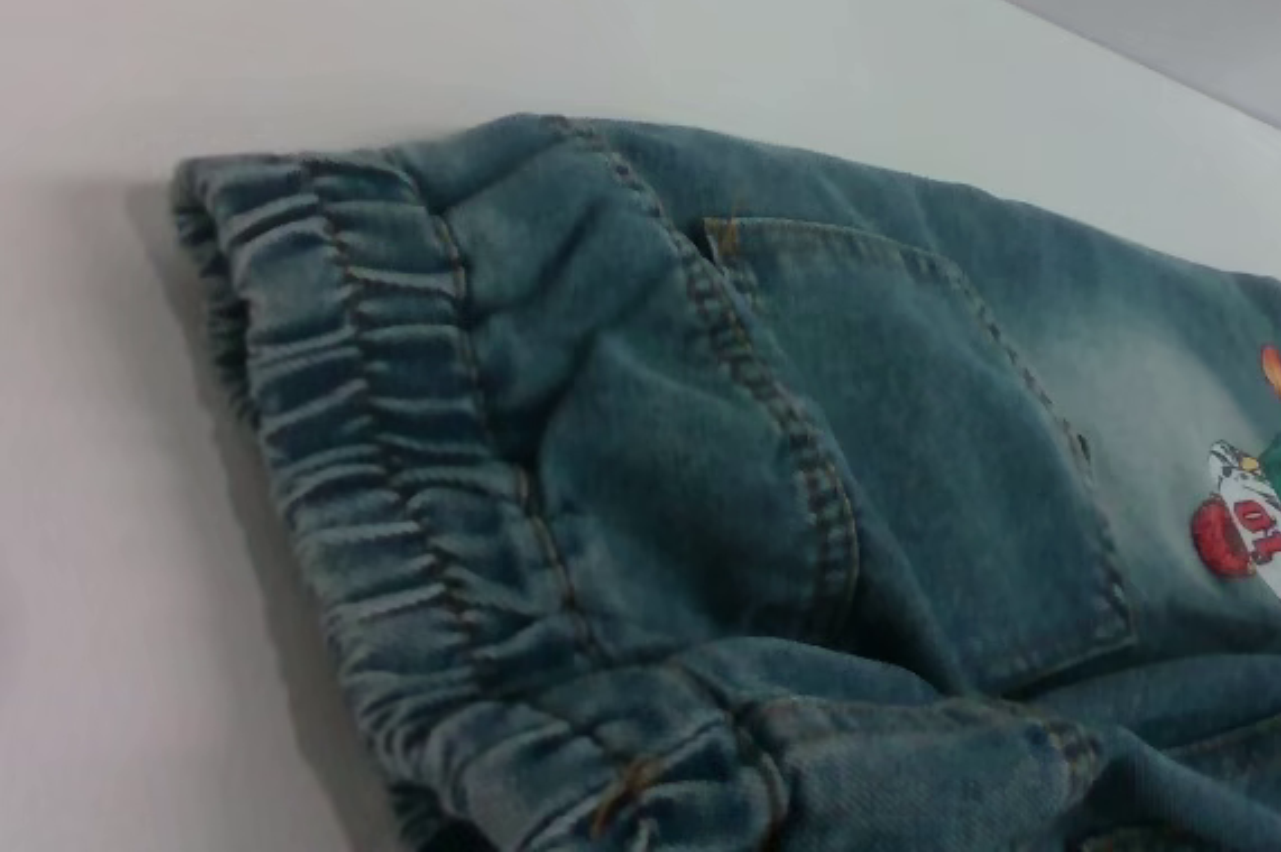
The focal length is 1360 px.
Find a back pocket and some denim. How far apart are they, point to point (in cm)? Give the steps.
Back pocket: pixel (983, 543), depth ≈ 34.9 cm
Denim: pixel (745, 494), depth ≈ 26.6 cm
Difference in the image plane ≈ 6.7 cm
Depth difference = 34.9 - 26.6 = 8.3 cm
Total distance = sqrt(difference in the image plane^2 + depth difference^2) = sqrt(6.7^2 + 8.3^2) = 10.7 cm
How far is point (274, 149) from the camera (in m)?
0.273
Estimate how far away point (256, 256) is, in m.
0.228
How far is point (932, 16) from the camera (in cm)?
51.3
